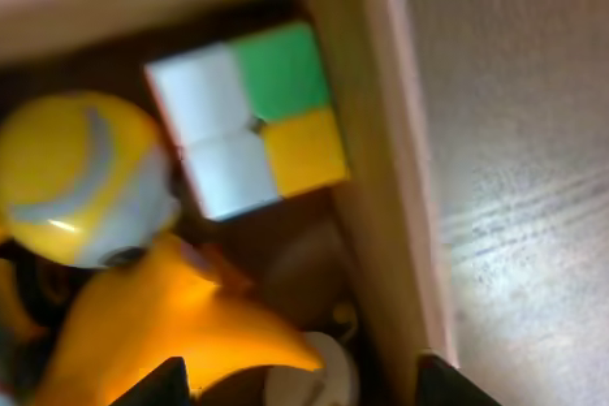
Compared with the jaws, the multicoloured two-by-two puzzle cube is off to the left.
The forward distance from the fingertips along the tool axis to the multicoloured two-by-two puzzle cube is 0.061 m.
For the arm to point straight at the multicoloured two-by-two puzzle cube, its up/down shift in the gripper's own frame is 0.054 m up.
